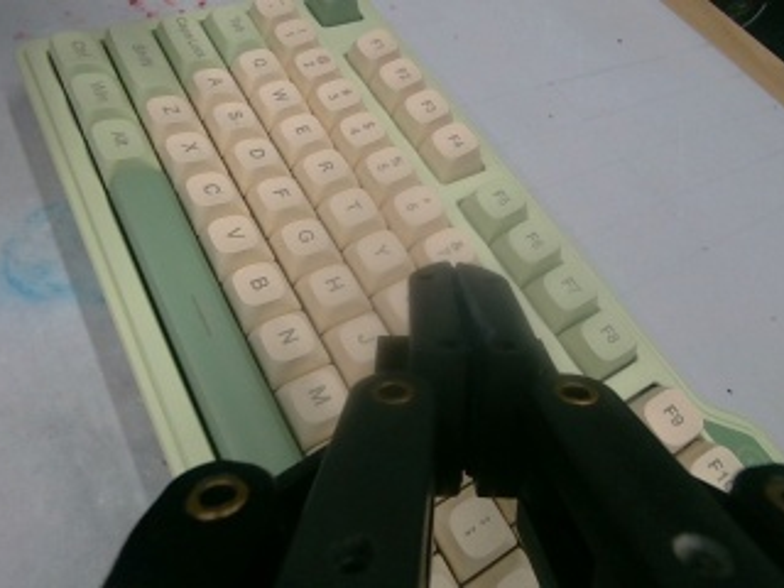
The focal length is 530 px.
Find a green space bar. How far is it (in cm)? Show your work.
Position in the image: (243, 422)
Endpoints: (167, 334), (227, 306)
Size in pixels = √((227 - 167)² + (334 - 306)²) = 66 px
Real size ≈ 1.7 cm
Depth = focal length × real size / size in pixels = 530 × 1.7 / 66 = 13.7 cm
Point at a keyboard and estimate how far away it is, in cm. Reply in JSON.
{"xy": [280, 167], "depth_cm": 17.8}
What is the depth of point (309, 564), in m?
0.05
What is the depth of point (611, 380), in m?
0.16
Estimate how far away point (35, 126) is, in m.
0.20
